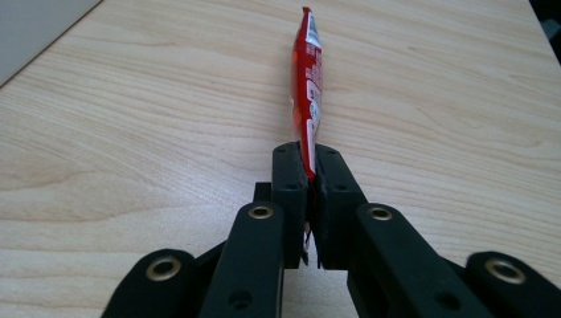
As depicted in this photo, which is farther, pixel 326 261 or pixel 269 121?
pixel 269 121

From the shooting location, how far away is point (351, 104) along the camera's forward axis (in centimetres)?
17.3

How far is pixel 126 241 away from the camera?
11.5 centimetres

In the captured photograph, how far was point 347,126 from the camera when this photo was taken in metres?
0.163

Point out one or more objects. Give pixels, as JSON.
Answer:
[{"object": "thin red sachet", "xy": [308, 82]}]

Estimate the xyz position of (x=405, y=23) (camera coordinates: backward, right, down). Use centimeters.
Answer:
(-23.1, 10.1, -10.9)

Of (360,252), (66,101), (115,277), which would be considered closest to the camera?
(360,252)

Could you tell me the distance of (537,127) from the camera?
0.602ft

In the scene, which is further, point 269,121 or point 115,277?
point 269,121

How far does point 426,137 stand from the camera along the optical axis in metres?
0.167

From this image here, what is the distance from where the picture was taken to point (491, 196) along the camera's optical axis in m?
0.150

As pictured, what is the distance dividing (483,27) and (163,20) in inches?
10.16

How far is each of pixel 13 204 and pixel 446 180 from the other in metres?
0.200

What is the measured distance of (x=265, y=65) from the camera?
0.182 m

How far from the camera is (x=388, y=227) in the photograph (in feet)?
0.220

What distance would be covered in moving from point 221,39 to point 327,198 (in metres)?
0.153

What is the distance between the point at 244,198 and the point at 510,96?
0.197 metres

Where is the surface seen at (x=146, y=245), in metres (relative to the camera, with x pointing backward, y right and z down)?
(-0.115, -0.054, 0.035)
